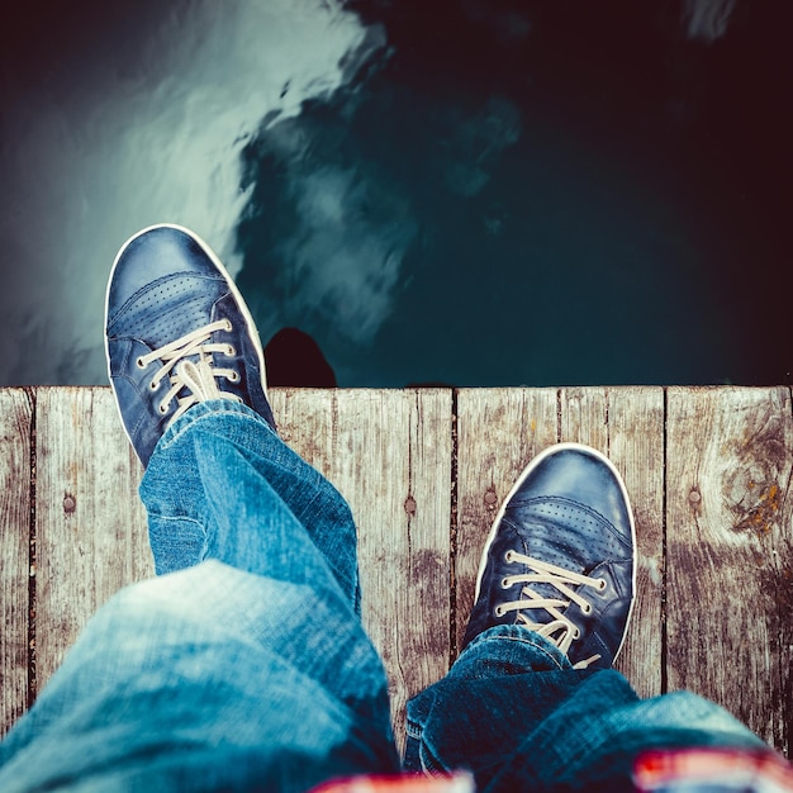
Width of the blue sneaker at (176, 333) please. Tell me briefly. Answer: Just about 11.0 centimeters.
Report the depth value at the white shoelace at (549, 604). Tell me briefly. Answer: 51.3 centimeters from the camera.
